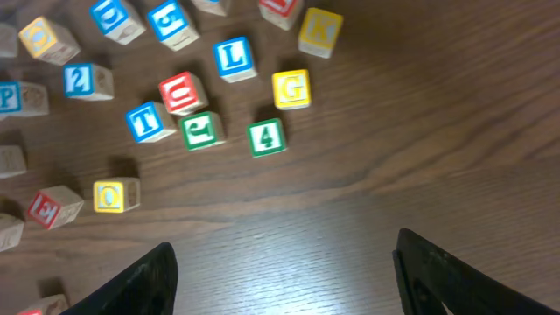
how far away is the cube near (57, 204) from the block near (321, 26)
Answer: around 30.3 cm
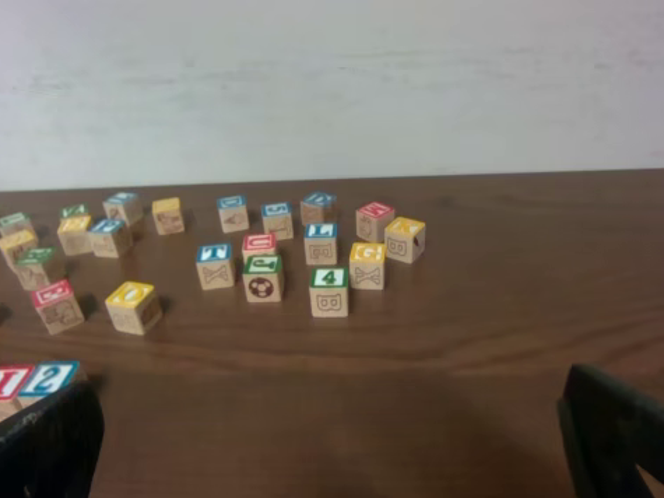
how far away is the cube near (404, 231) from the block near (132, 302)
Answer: around 24.6 cm
